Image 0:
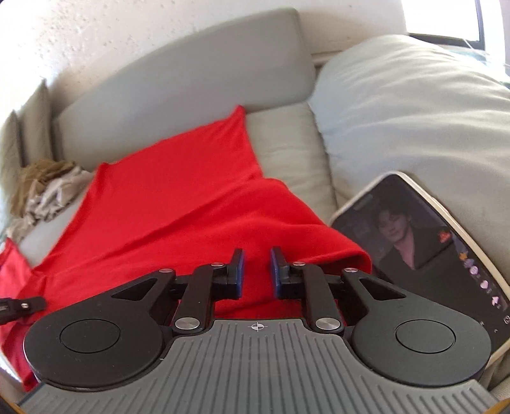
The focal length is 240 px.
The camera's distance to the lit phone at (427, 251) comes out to 4.7 inches.
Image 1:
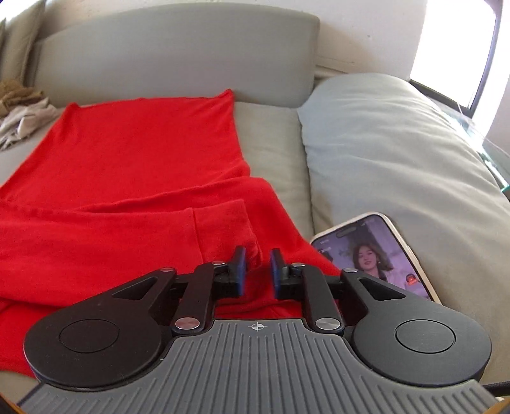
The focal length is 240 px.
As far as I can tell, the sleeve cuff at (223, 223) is 6.8 inches from the camera.
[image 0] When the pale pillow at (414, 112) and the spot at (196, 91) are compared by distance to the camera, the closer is the pale pillow at (414, 112).
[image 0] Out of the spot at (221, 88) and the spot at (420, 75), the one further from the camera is the spot at (221, 88).
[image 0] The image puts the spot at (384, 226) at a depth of 6.0 inches.
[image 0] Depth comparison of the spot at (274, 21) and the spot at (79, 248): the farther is the spot at (274, 21).
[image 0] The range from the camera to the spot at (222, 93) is 19.5 inches.
